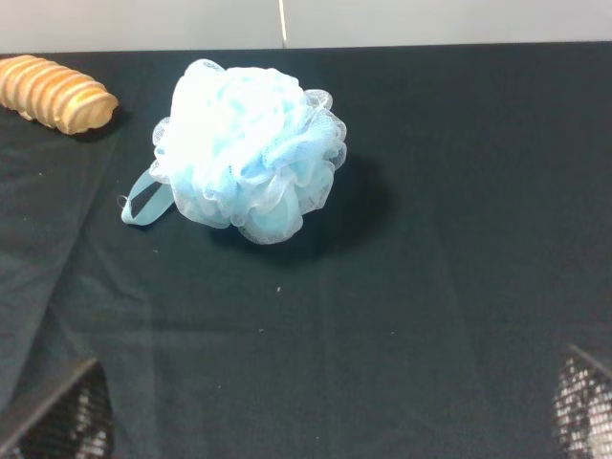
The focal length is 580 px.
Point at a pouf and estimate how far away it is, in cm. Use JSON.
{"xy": [250, 152], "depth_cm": 42.5}
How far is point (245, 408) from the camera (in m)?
0.40
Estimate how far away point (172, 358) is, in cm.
42.1
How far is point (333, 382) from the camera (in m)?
0.41
